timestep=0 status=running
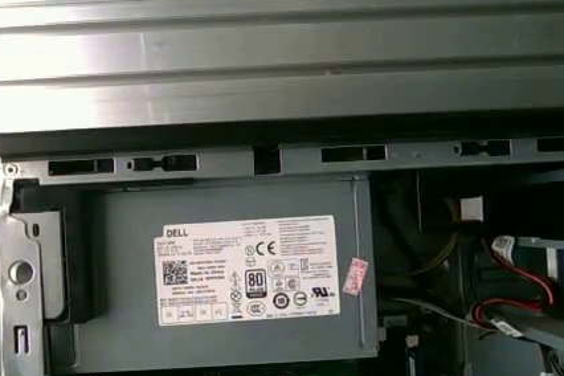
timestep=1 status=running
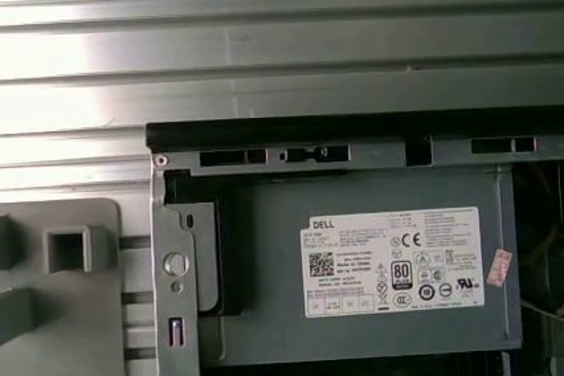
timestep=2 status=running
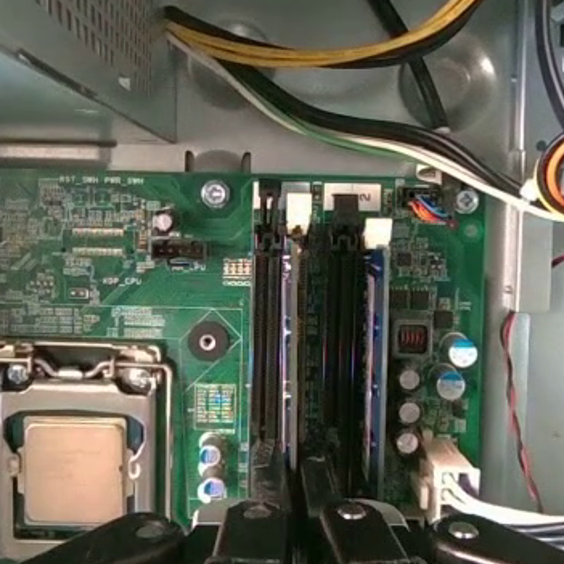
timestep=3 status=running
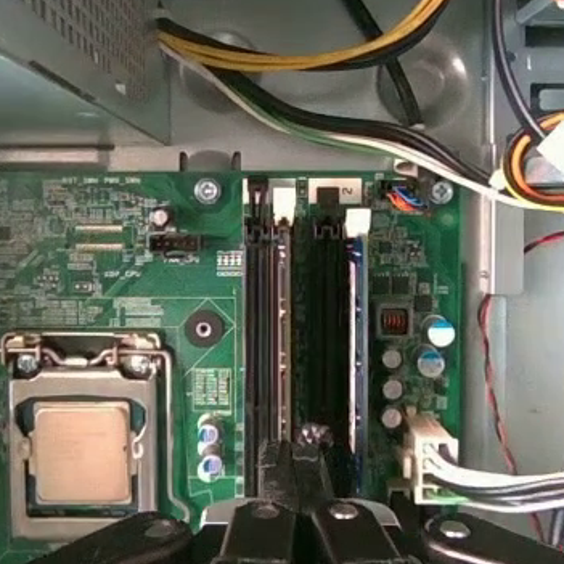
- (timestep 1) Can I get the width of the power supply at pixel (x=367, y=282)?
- Around 7.9 centimetres, I'd say.
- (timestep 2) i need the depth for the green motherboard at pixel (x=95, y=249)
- I'd say 18.7 centimetres.
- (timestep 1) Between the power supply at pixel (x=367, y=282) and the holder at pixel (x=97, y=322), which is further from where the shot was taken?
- the holder
